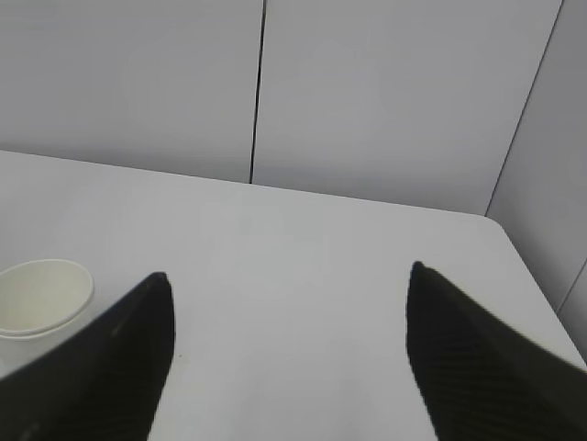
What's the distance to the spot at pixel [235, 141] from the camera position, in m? The camera is 0.681 meters from the spot at pixel [235, 141].
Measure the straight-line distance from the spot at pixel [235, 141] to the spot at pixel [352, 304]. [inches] They're about 13.0 inches apart.
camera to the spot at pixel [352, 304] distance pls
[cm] Estimated at 46.7 centimeters.
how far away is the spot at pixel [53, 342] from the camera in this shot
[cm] That's 29.6 centimeters.
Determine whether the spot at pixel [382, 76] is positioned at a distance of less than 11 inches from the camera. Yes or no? no
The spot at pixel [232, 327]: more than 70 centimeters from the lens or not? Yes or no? no
